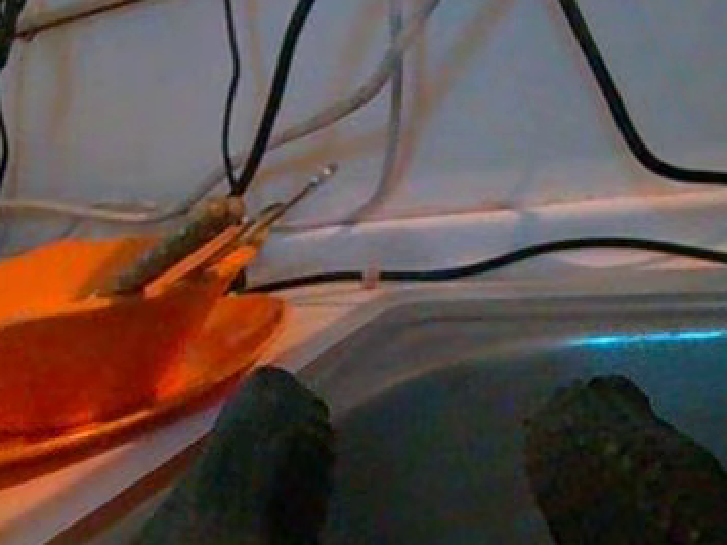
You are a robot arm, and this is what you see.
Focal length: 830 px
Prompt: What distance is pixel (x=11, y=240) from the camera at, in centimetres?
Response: 65 centimetres

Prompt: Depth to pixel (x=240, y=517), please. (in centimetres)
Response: 7 centimetres

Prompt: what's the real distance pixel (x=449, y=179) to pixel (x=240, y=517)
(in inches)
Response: 17 inches

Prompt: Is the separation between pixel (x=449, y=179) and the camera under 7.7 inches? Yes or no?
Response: no

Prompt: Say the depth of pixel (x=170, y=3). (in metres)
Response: 0.52 metres

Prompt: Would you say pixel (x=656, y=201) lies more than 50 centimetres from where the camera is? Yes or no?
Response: no

